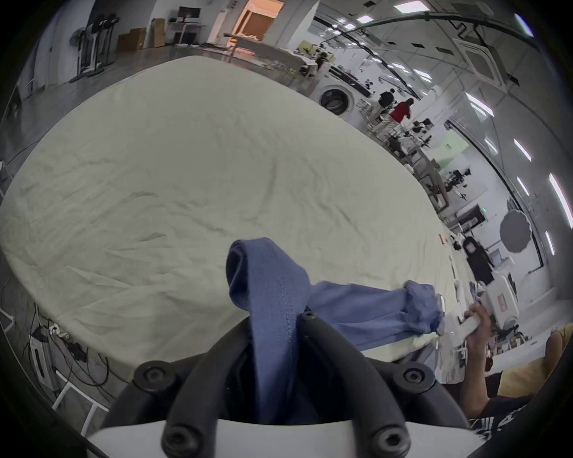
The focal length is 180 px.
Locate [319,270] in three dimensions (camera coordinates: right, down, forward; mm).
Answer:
(55, 69, 285)

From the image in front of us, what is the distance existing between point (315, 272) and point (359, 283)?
10.9 centimetres

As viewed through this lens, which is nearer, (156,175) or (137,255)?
(137,255)

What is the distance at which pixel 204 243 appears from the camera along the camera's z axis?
0.21 meters

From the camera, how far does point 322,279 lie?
27.8 cm

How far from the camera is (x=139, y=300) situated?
0.448 feet

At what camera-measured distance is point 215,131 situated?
317 millimetres

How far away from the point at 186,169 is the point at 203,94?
32.7 cm

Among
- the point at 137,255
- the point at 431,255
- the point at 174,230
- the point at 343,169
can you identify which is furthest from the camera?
the point at 431,255

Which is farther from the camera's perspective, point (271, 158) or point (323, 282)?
point (271, 158)

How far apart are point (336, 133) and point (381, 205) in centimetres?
37.2

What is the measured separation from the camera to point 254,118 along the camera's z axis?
41.1 cm

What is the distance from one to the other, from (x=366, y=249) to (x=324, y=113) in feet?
2.47

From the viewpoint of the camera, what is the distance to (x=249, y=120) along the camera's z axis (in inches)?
15.60

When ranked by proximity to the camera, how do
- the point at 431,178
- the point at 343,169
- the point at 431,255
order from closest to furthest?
the point at 343,169, the point at 431,255, the point at 431,178

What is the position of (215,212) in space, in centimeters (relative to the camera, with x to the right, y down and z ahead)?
(-10.1, -2.3, 23.9)

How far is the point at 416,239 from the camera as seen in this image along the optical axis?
570 mm

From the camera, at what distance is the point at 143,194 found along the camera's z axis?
0.19 meters

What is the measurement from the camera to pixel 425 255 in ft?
1.83

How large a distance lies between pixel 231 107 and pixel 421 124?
5.48 metres

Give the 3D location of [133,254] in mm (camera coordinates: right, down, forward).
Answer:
(-179, 30, 154)

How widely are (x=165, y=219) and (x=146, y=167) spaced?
0.339 feet

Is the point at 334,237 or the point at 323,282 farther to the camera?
the point at 334,237
